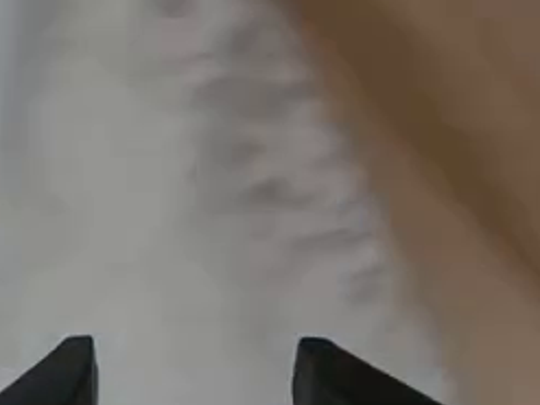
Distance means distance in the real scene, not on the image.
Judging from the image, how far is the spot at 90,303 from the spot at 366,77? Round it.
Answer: 12 cm.
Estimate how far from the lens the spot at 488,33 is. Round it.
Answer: 26 cm.
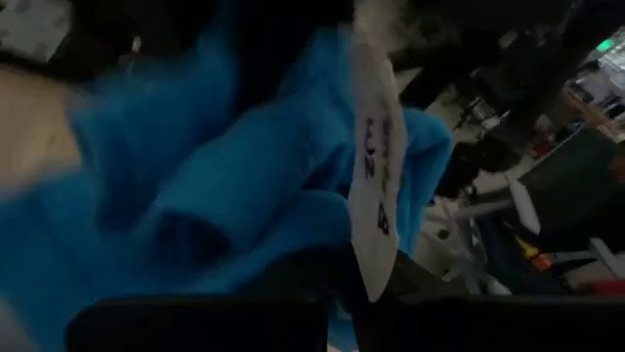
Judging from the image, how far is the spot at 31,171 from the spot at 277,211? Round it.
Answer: 27 cm.
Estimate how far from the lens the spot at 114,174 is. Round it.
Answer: 10 cm.
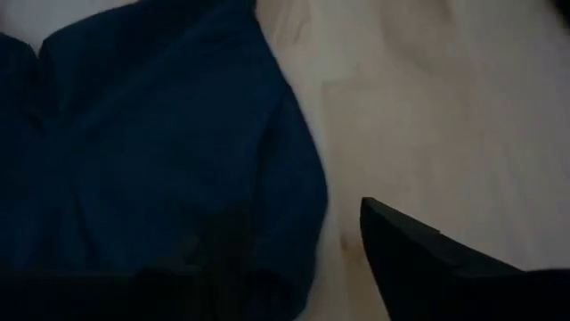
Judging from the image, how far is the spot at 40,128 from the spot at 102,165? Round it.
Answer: 6 cm.
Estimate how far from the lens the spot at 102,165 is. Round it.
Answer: 20 cm.
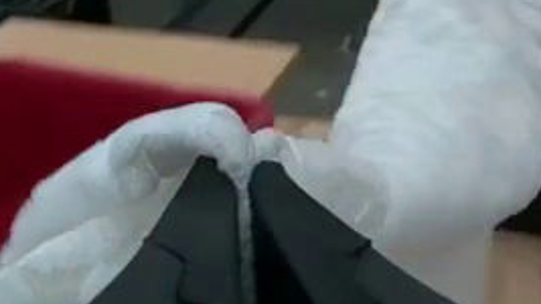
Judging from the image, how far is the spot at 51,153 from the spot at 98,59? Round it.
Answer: 55 cm.
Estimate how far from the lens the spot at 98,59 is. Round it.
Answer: 134 cm.
